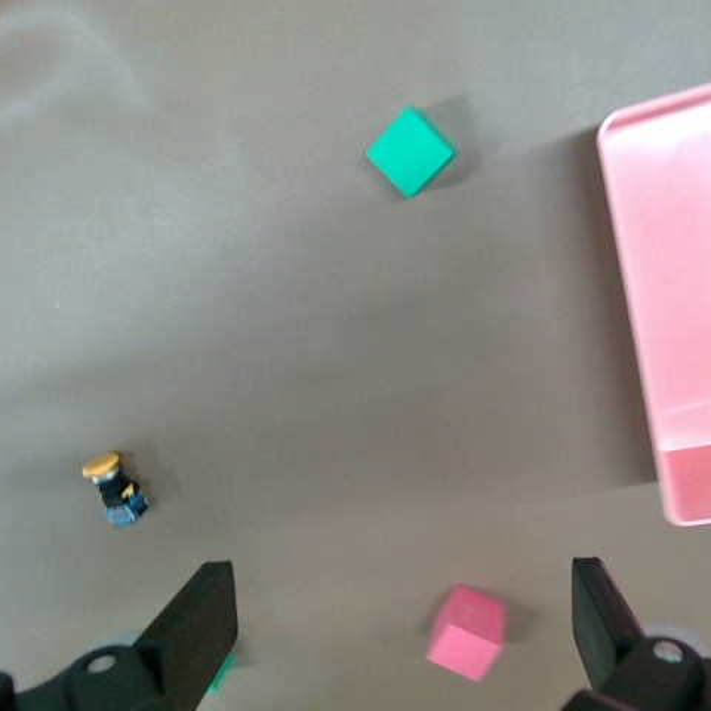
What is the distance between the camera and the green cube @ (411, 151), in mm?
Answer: 440
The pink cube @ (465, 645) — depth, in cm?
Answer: 59.9
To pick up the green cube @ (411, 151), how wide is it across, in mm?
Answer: 51
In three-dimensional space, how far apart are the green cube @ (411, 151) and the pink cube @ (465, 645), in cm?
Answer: 49.0
